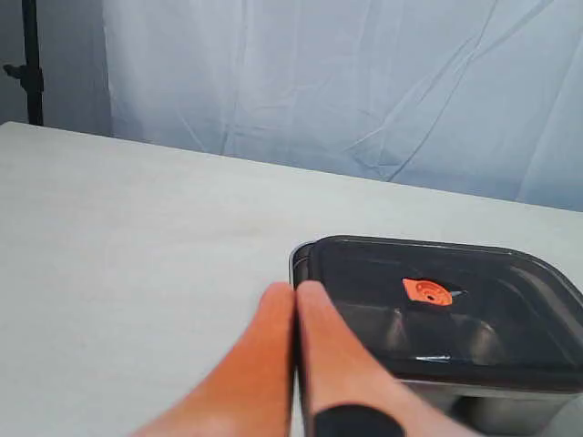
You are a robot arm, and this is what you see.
Please determine whether the spot at pixel 487,60 is closer to the camera than the spot at pixel 270,248.
A. No B. Yes
=> A.
What is the distance between the camera and the spot at pixel 43,417?
A. 297 mm B. 151 mm
=> A.
the depth at the spot at pixel 393,390?
A. 256 mm B. 70 mm C. 134 mm
=> B.
Find the real distance, not the image one, between the spot at pixel 43,417 and the spot at pixel 270,248.
A. 64 mm B. 268 mm C. 131 mm
=> B.
I want to know how far the spot at pixel 394,96 is from the camera.
A. 719 mm B. 1567 mm C. 330 mm D. 3413 mm
=> A.
Work out how far the spot at pixel 238,141 is from the camera's viewpoint.
A. 773 mm B. 460 mm
=> A.
More than 520 mm between the camera and the spot at pixel 201,43?
A. Yes B. No
=> A.
